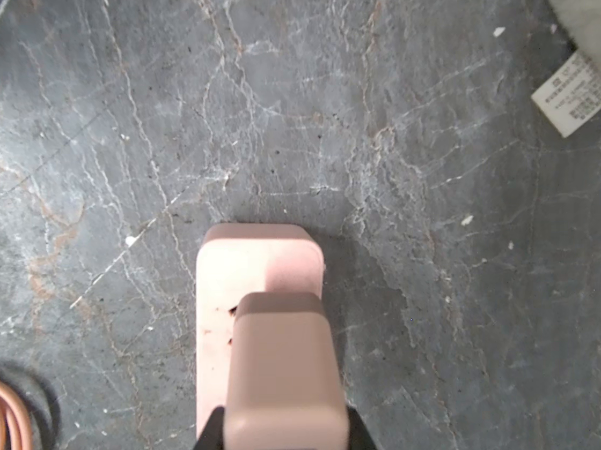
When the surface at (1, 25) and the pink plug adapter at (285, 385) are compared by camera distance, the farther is the surface at (1, 25).
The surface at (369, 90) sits 5.4 inches from the camera.
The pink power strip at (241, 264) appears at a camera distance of 4.7 inches.
